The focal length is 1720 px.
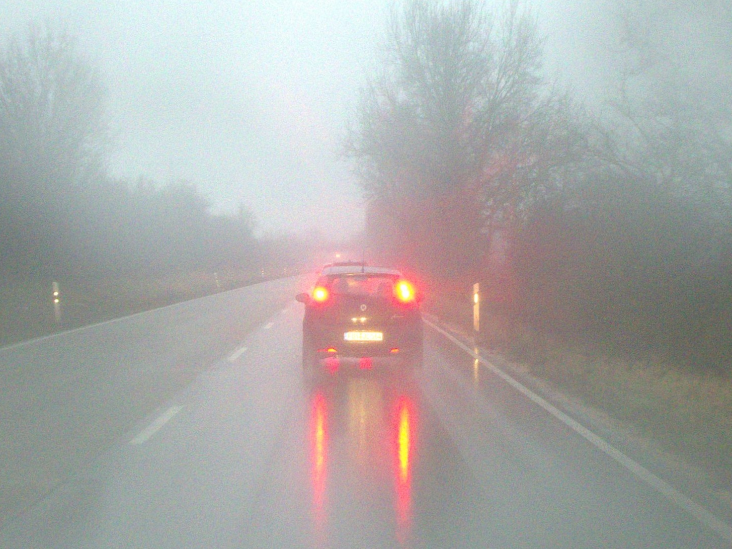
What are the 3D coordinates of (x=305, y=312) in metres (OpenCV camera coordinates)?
(-0.80, 0.50, 22.76)

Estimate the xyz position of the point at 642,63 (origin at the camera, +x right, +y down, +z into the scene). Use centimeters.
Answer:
(525, -399, 3282)

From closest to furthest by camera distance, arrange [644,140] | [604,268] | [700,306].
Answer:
1. [700,306]
2. [604,268]
3. [644,140]

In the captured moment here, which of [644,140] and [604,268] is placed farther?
[644,140]

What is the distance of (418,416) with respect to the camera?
2266cm

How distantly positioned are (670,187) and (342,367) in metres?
12.3

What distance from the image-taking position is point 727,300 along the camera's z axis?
29162 mm

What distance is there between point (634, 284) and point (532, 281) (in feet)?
40.3

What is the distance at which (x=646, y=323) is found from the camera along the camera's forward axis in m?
32.8

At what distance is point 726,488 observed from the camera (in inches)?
463

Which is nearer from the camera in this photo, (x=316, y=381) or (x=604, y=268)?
(x=316, y=381)

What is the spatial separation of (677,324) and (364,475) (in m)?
9.60

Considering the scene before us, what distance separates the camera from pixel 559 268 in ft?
156

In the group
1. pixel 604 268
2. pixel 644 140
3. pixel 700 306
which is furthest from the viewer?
pixel 644 140

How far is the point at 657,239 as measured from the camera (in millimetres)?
36607

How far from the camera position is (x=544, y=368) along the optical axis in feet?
86.1

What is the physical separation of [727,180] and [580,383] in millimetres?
10253

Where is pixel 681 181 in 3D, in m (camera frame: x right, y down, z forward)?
(5.98, -1.74, 32.71)

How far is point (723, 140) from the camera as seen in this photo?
3109 cm

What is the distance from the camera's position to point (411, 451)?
74.0ft

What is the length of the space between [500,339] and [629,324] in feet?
16.7

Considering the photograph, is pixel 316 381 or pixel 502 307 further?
pixel 502 307

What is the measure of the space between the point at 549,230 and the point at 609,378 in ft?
87.9
